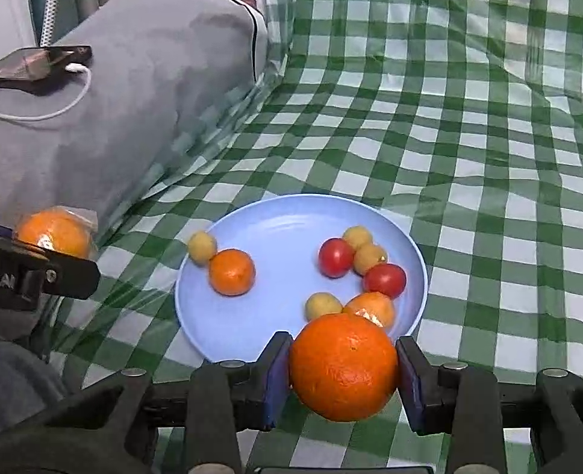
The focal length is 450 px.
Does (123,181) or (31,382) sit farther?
(123,181)

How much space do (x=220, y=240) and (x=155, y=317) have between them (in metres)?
0.09

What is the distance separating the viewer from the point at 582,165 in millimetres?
448

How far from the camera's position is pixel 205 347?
0.32m

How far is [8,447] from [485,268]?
37.8 cm

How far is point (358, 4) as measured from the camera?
2.002 feet

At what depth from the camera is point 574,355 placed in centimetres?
28.6

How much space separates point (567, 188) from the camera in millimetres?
422

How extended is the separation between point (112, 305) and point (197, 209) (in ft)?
0.42

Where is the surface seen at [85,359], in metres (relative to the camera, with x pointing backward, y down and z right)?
(-0.341, 0.101, -0.175)

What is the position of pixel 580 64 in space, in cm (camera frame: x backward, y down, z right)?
(-52.1, -25.6, 40.9)

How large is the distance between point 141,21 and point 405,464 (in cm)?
52.6

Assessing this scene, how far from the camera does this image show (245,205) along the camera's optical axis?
44.0cm

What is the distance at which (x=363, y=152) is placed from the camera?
0.50 metres

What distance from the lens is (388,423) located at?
278 millimetres

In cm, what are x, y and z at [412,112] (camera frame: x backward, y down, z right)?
(-56.1, -16.3, 15.6)

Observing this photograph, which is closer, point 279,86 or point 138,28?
point 138,28

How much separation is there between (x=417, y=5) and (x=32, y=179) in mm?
550

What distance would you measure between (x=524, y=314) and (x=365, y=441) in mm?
165

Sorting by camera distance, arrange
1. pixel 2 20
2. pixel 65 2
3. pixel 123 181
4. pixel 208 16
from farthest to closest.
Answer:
pixel 2 20, pixel 65 2, pixel 208 16, pixel 123 181

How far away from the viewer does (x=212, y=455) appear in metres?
0.06

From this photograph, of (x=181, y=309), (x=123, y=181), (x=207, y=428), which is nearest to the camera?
(x=207, y=428)

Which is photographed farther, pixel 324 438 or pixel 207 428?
pixel 324 438
